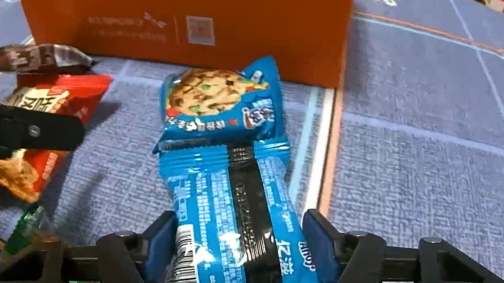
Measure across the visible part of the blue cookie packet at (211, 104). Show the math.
Actual size ≈ 7.0 cm
Opposite edges: (162, 110), (281, 96)
Apparent size = √((281 - 162)² + (110 - 96)²) = 120 px
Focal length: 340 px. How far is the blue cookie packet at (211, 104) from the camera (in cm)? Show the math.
Depth = focal length × actual size / apparent size = 340 × 7.0 / 120 = 19.8 cm
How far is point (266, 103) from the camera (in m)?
0.20
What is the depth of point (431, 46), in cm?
29.2
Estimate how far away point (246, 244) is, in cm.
12.2
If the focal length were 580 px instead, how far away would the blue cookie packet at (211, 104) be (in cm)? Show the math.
Depth = focal length × actual size / apparent size = 580 × 7.0 / 120 = 33.8 cm
